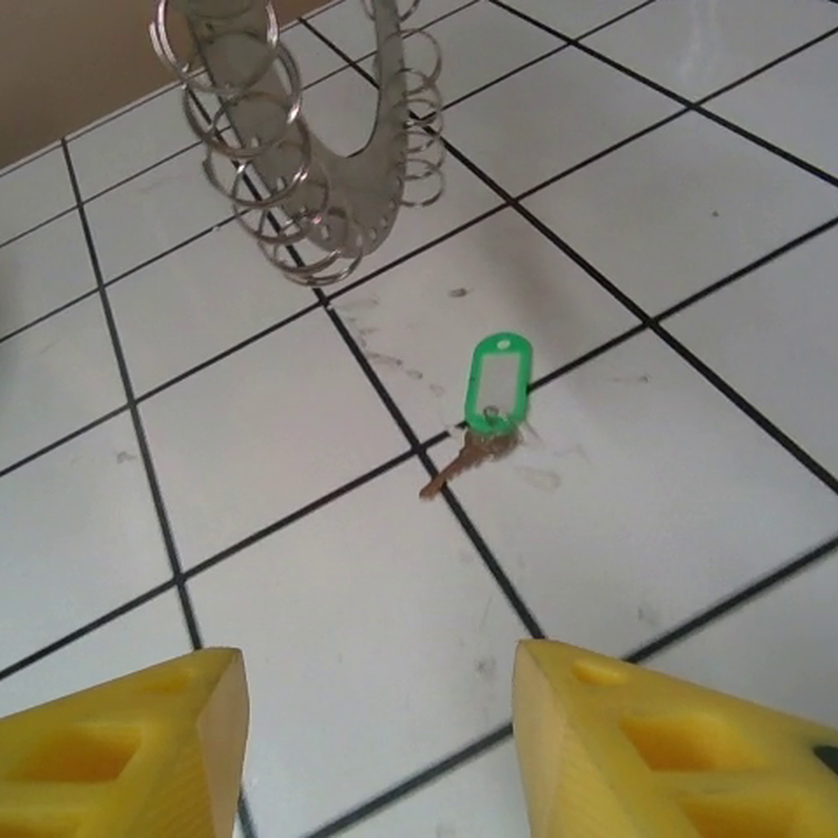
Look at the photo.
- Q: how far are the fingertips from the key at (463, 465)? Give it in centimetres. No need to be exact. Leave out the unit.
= 16
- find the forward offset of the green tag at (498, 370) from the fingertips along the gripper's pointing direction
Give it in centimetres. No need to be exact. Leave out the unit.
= 18
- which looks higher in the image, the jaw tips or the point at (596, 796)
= the jaw tips
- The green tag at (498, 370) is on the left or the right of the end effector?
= right
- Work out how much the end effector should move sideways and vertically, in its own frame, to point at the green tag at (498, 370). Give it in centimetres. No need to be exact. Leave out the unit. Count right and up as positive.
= (5, -3)
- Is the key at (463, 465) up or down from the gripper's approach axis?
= down
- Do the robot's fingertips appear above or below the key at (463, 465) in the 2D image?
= below
